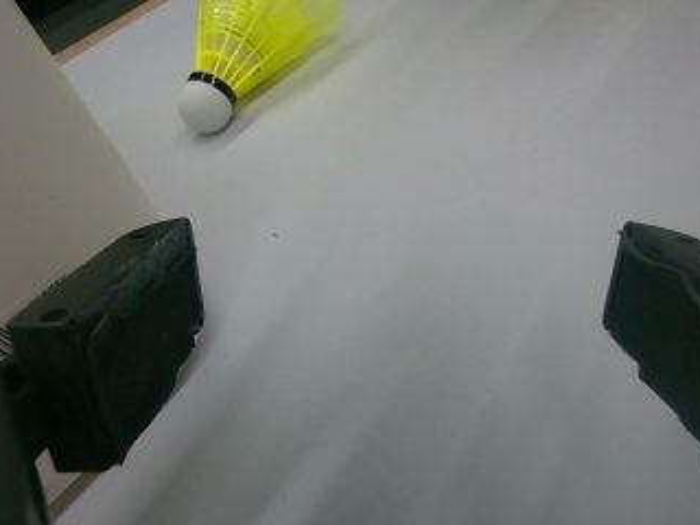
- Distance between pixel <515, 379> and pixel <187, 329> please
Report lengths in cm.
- about 8.9 cm
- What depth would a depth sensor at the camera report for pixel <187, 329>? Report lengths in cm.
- about 9.6 cm
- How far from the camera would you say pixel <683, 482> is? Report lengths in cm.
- about 10.6 cm
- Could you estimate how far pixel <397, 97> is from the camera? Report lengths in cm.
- about 24.0 cm
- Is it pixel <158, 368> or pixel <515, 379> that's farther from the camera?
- pixel <515, 379>
